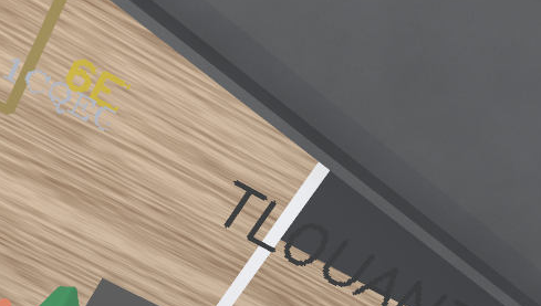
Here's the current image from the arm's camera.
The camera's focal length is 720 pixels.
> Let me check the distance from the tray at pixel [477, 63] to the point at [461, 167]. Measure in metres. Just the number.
0.039
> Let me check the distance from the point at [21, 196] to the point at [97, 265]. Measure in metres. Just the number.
0.040
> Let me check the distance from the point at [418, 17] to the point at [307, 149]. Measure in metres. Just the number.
0.057
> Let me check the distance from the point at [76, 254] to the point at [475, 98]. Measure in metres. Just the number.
0.163
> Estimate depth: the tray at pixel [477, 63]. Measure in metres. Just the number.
0.235
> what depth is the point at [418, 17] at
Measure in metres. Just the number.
0.229
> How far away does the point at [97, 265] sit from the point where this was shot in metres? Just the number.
0.286
